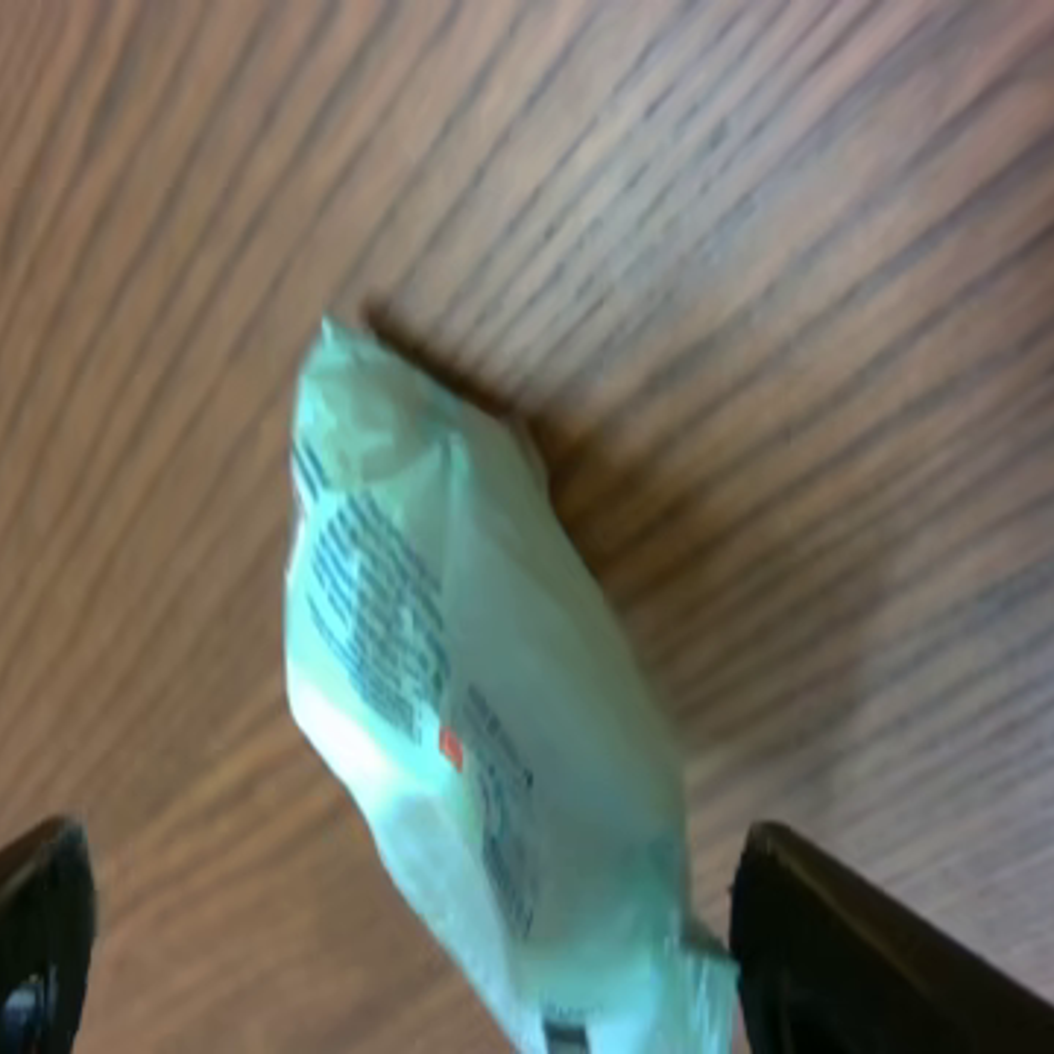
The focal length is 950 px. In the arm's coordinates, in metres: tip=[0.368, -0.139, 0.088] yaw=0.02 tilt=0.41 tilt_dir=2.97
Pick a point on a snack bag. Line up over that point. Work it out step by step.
Snack bag: at (478, 715)
Going straight down, the gripper lands at: (549, 648)
Error right in the picture ≈ -0.006 m
Error up in the picture ≈ -0.007 m
Picture right, in the arm's axes = (cos(yaw), sin(yaw)) = (cos(0.02), sin(0.02)) = (1.000, 0.020)
Picture up, in the arm's axes = (-sin(yaw), cos(yaw)) = (-0.020, 1.000)
Move = error right × picture right + error up × picture up = -0.006 × (1.000, 0.020) + (-0.007) × (-0.020, 1.000) = (-0.006, -0.007) m
New position = tip + move = (0.368, -0.139) + (-0.006, -0.007) = (0.362, -0.146) m
Distance to move = √((-0.006)² + (-0.007)²) = 0.009 m
Lined up already (within 0.02 m)? 0.009 < 0.02, so yes
